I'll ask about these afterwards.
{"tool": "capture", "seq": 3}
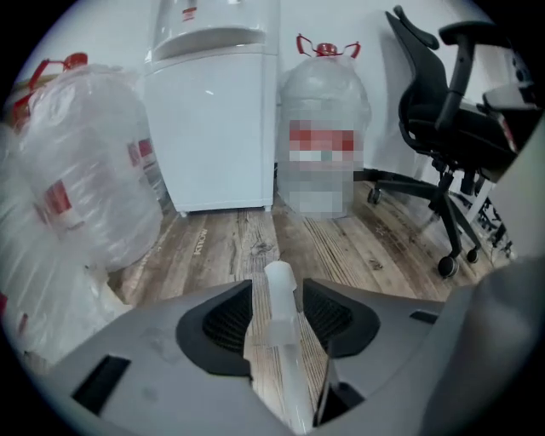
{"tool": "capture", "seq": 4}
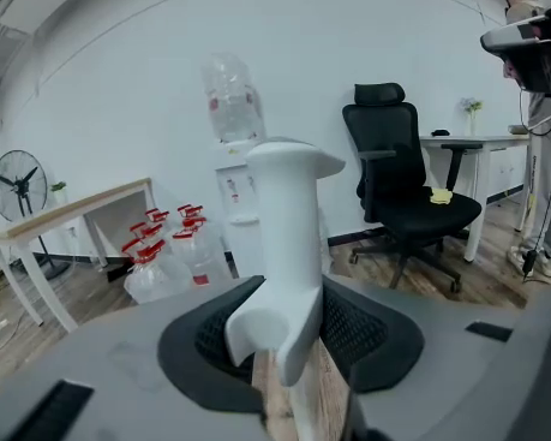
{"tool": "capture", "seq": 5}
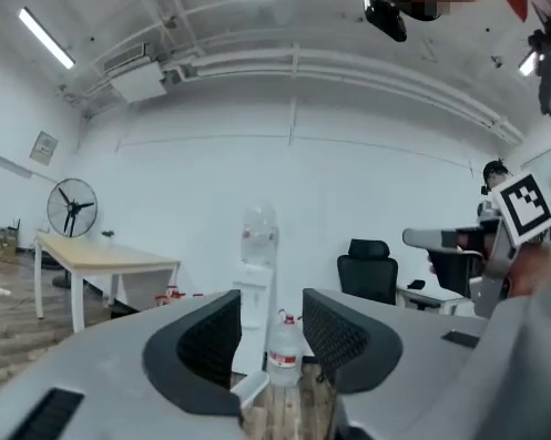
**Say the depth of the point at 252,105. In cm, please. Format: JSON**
{"estimate_cm": 172.2}

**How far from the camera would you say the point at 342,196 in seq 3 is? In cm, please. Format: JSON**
{"estimate_cm": 38.1}

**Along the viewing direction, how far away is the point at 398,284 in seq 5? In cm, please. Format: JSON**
{"estimate_cm": 130.6}

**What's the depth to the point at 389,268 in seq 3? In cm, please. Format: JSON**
{"estimate_cm": 24.0}

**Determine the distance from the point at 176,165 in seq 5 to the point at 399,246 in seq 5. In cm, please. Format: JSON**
{"estimate_cm": 241.2}

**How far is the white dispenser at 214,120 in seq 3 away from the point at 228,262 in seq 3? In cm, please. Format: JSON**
{"estimate_cm": 29.6}

